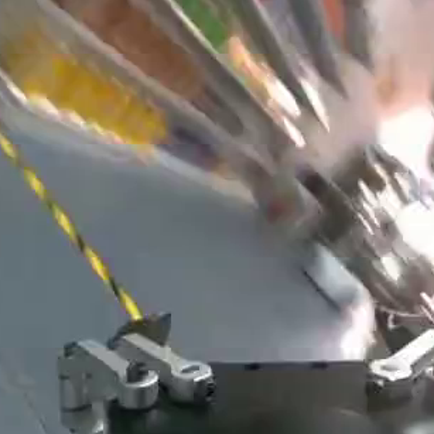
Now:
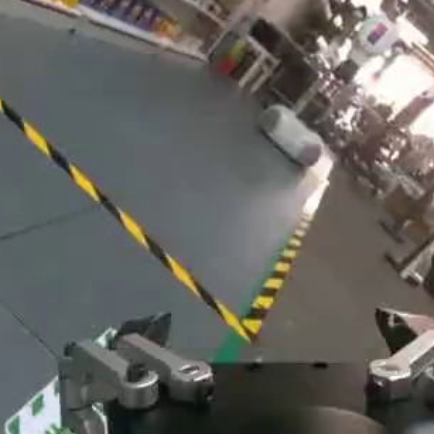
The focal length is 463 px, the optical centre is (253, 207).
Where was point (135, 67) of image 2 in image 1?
[191, 205]
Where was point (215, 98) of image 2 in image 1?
[261, 237]
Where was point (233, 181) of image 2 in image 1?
[275, 323]
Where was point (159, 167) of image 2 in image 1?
[206, 304]
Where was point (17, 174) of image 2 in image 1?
[81, 303]
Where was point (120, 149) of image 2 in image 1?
[173, 284]
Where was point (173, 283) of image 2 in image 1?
out of view
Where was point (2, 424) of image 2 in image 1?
out of view
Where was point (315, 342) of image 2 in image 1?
out of view
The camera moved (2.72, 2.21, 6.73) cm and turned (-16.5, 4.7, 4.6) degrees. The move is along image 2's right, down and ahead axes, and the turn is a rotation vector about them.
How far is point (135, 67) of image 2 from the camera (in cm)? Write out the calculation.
Match in image 1: (191, 205)
Lens distortion: small
Without the rotation = (191, 205) rotated by (16.5, -4.7, -4.6) degrees = (143, 74)
Disparity in x = 143 - 135 = 8 px, too small to triangulate
Depth by eye ≈ 232.7 cm
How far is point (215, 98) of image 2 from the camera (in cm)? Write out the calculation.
Match in image 1: (261, 237)
Lens distortion: small
Without the rotation = (261, 237) rotated by (16.5, -4.7, -4.6) degrees = (219, 103)
Disparity in y = 103 - 98 = 5 px, too small to triangulate
Depth by eye ≈ 318.1 cm
